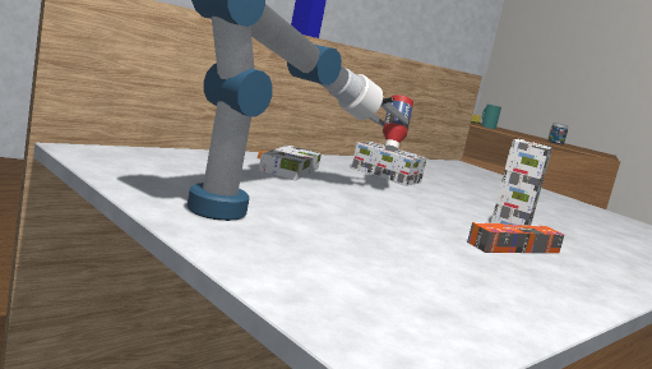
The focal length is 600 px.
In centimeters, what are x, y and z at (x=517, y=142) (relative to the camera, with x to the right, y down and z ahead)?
(38.0, -8.3, 116.4)

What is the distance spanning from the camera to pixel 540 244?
1097 mm

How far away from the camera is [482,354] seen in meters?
0.652

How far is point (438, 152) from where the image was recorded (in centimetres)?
200.6

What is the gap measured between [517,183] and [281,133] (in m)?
0.631

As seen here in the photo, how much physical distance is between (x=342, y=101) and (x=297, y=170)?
183mm

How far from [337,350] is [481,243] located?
51.9cm

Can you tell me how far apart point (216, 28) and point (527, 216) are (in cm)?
70.0

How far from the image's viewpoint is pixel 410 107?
4.286 feet

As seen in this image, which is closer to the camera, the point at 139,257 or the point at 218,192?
the point at 218,192

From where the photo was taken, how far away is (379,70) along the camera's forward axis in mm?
1706

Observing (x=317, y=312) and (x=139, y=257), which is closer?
(x=317, y=312)

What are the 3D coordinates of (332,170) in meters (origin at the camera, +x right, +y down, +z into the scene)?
(0.017, -0.035, 1.473)

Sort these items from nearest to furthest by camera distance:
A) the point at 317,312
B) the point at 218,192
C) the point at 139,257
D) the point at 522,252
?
the point at 317,312 → the point at 218,192 → the point at 522,252 → the point at 139,257

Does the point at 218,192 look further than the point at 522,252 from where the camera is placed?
No

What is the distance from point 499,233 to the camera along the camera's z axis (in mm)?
1040

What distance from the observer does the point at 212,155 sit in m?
0.927

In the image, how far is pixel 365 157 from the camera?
4.998 ft

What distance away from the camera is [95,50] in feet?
3.880

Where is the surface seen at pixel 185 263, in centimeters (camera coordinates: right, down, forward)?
(-17.3, 9.8, 76.0)

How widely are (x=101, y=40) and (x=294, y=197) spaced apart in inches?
19.02

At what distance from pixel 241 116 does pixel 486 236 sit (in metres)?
0.468

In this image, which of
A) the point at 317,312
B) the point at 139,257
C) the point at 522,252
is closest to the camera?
the point at 317,312
